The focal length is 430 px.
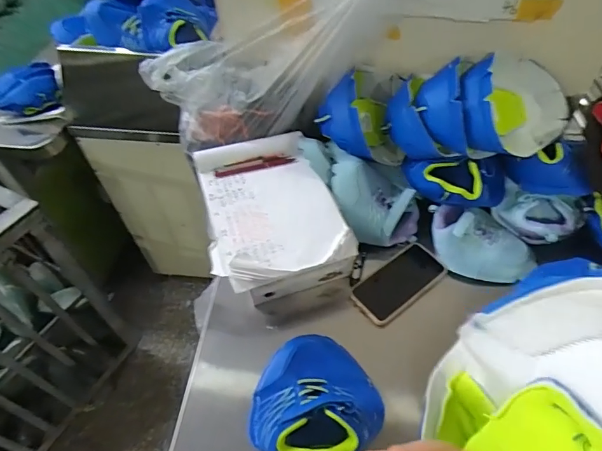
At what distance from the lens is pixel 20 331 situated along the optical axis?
96.6 cm

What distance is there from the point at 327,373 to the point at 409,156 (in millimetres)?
386

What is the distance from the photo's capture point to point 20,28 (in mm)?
1261

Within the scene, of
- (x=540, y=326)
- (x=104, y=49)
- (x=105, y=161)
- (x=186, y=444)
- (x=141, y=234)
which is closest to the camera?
(x=540, y=326)

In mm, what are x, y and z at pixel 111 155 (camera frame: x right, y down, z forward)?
(-483, -180, 1124)

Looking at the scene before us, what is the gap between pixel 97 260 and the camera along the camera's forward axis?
1.499 meters

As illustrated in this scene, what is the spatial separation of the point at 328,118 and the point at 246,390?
0.461 meters

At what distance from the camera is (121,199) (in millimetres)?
1254

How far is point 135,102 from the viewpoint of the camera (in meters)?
1.193

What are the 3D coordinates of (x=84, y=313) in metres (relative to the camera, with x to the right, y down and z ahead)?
(-0.575, 0.235, 1.170)

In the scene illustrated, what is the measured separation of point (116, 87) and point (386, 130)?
749 millimetres

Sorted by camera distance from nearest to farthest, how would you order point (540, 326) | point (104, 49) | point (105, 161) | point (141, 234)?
1. point (540, 326)
2. point (104, 49)
3. point (105, 161)
4. point (141, 234)

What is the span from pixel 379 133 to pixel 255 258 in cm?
32.9

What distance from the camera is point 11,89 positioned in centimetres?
100.1

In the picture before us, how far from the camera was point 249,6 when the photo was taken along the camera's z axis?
69.6 cm

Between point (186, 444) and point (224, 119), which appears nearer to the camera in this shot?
point (186, 444)

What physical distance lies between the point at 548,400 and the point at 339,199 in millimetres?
497

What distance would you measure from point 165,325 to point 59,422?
1.394 feet

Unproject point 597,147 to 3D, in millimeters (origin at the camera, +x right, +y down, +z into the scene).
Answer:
(461, -121, 643)

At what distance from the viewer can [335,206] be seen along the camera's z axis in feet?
2.245

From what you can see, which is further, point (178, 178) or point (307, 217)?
point (178, 178)

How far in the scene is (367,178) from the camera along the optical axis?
72.0 centimetres

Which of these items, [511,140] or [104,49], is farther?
[104,49]
